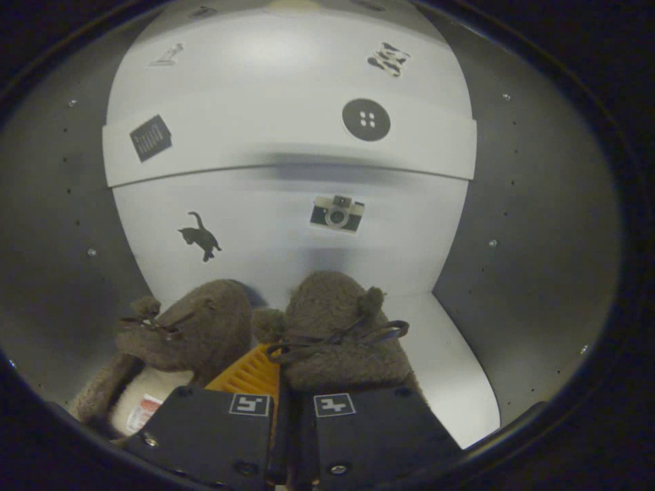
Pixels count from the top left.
- Could you tell me how far apart point x=327, y=101 and point x=265, y=125 really are?
- ~52 millimeters.
- point x=254, y=145 vs point x=261, y=201, which is further away
- Point x=261, y=201.
- Check if point x=239, y=300 is closer to camera than point x=265, y=125.
- No.
- How far is point x=261, y=201 to point x=181, y=127?
- ~101 millimeters.
- Is the distance from the camera to point x=181, y=127 smaller than the distance from the camera to point x=437, y=142?
- Yes.
- camera to point x=327, y=101 distance pls
- ~136 millimeters.
- Estimate how far point x=437, y=142 lies from point x=239, y=300 in the physical scene.
- ~237 millimeters.
